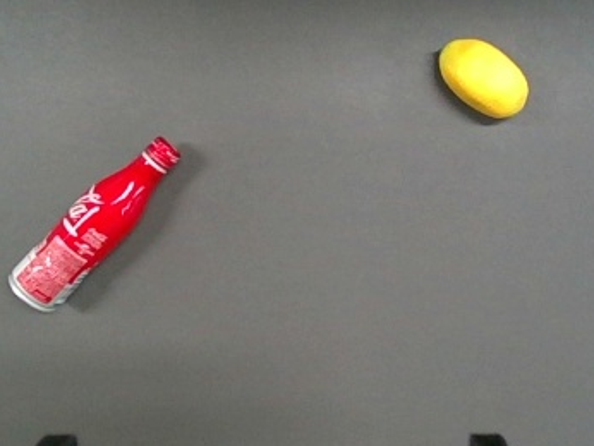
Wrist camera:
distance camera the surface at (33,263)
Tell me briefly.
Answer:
It's about 55.6cm away.
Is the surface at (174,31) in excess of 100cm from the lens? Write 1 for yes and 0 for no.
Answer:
0
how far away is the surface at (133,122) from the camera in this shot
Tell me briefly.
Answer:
About 58.2cm from the camera.
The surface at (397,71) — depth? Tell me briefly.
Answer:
57.5cm.
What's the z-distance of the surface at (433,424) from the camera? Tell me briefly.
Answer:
Its depth is about 61.7cm.
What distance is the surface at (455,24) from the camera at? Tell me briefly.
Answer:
Approximately 57.1cm.
